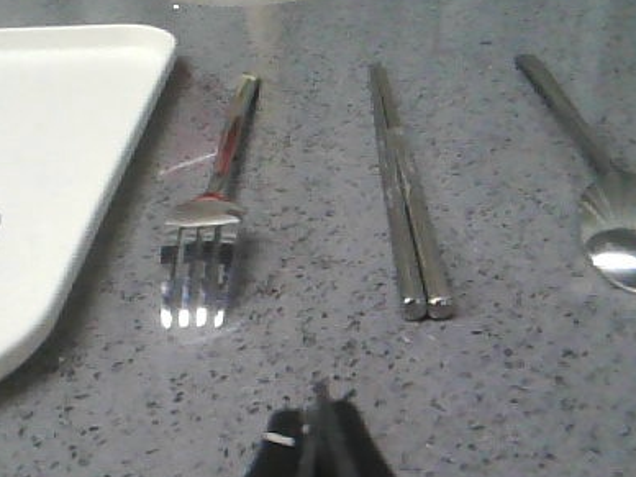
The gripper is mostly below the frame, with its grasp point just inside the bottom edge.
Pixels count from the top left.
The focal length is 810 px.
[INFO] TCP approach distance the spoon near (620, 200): 15.2 centimeters
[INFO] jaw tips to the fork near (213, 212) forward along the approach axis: 14.0 centimeters
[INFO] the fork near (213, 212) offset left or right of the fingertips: Left by 3.2 centimeters
